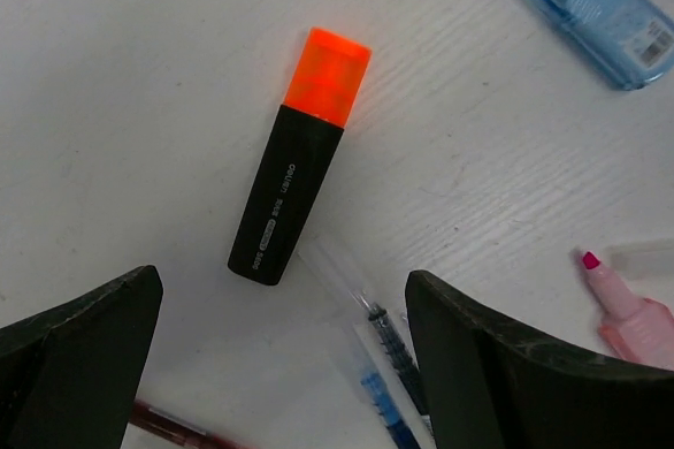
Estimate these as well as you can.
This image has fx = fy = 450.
For alignment with the red pen at pixel 198,436, the direction of travel is left.
The gap from the gripper tips to the orange cap at pixel 329,77 is around 80 millimeters.
